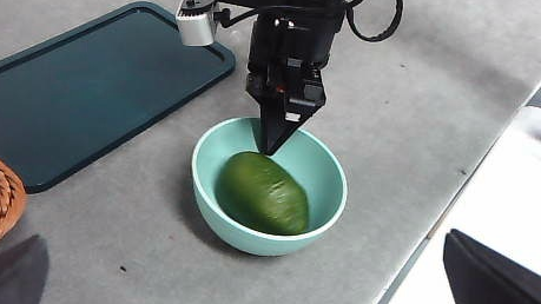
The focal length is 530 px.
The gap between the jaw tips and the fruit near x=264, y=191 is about 11.2 in.
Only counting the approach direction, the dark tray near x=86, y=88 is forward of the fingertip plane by 15.8 in.
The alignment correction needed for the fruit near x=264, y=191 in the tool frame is 0.4 in to the right and 4.9 in down.
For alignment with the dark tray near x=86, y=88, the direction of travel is left.
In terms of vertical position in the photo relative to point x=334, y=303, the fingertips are further up.
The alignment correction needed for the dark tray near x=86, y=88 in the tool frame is 6.3 in to the left and 3.4 in down.
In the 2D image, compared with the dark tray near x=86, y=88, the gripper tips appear lower.
